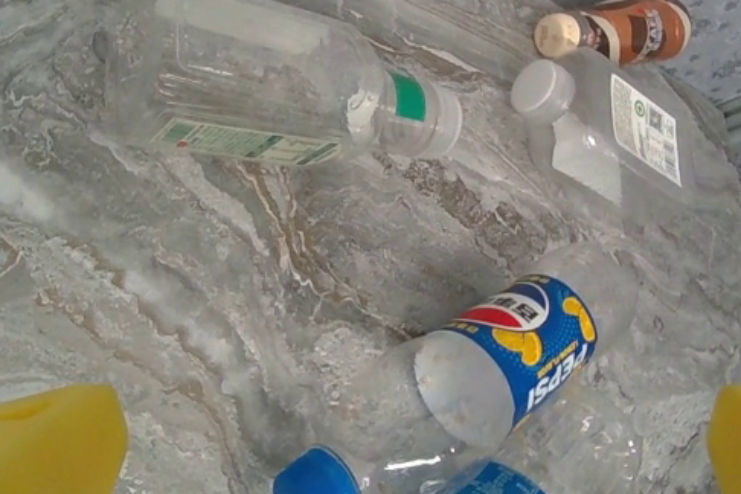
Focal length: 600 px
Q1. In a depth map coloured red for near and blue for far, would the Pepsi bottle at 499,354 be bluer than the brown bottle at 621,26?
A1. no

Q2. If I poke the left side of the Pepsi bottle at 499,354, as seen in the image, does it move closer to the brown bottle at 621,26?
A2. yes

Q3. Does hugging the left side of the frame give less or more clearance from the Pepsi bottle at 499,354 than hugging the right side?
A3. more

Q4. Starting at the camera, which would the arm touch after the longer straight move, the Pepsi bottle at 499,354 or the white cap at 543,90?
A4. the white cap

